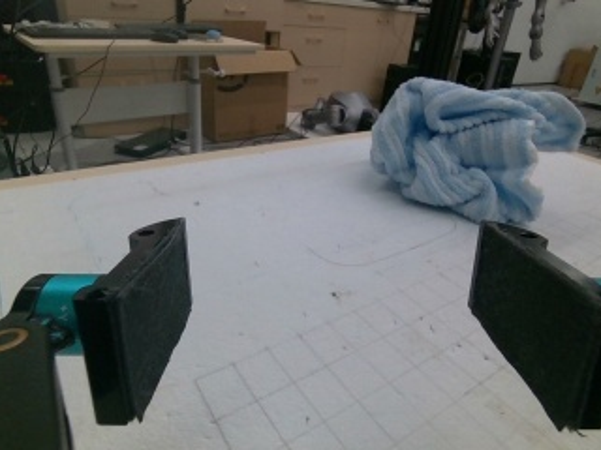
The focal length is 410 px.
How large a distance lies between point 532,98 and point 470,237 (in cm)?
14.8

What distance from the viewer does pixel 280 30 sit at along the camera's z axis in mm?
2659

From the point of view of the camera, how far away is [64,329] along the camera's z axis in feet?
0.230

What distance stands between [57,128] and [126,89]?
0.337 metres

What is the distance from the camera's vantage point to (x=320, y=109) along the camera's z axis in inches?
105.73

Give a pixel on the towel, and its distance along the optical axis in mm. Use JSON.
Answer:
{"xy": [461, 150], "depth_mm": 361}

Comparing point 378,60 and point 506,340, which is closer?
point 506,340

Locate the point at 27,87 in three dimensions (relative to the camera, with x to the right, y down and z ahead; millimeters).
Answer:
(-1473, -744, 2147)

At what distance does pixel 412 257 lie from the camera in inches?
11.69

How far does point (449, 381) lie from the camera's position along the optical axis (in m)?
0.200

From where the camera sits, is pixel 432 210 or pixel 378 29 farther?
pixel 378 29

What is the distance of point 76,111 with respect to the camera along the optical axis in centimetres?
167.1

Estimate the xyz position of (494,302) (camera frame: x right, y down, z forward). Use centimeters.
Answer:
(4.6, 1.8, 9.6)

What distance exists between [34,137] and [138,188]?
2.241 metres

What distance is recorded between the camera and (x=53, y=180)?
1.187 feet

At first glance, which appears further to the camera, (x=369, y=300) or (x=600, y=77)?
(x=600, y=77)

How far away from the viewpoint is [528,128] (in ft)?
1.113

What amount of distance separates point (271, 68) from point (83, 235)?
230.5cm
